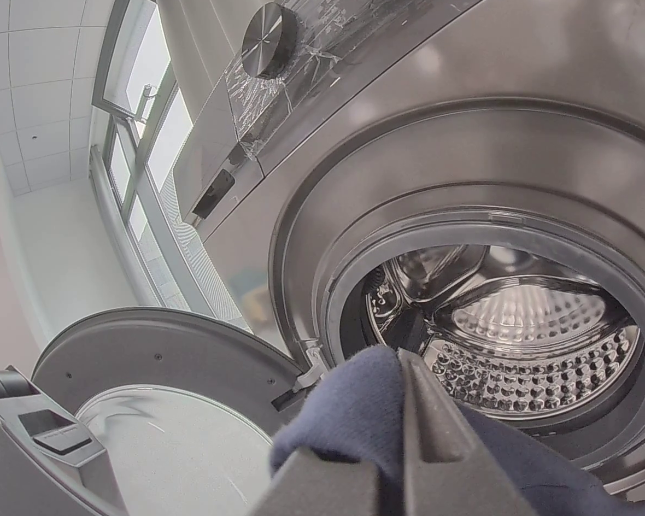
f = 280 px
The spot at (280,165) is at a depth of 0.242 metres.
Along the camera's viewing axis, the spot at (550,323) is 0.425 metres out.
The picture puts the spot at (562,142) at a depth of 0.108 metres.
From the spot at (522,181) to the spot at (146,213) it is 3.154 metres.
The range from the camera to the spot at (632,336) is 0.279 metres.
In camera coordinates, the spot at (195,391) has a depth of 0.318 metres.
